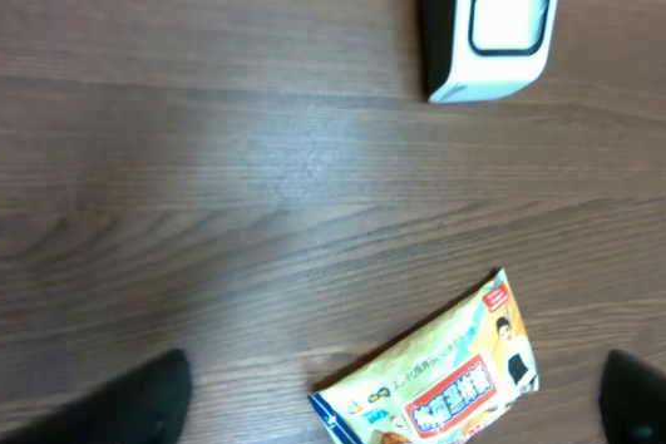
gripper tip distance to the packet (centimeters): 28.5
